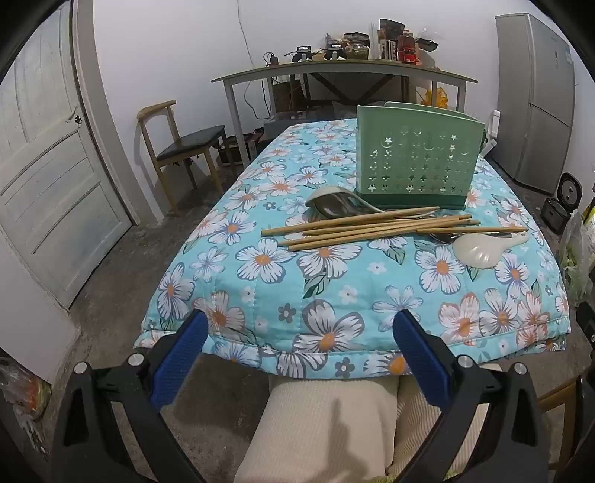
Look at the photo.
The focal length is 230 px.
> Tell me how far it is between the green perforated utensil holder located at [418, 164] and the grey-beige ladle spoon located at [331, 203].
Roughly 126 mm in a straight line.
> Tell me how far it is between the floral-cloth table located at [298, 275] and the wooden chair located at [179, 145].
Roughly 1219 mm in a straight line.
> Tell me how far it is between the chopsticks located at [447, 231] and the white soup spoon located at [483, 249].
Roughly 56 mm in a straight line.
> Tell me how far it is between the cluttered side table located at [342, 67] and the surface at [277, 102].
Roughly 865 mm in a straight line.
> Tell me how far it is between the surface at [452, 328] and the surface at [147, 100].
Roughly 1581 mm in a straight line.
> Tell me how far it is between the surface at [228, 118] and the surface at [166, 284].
Roughly 1897 mm in a straight line.
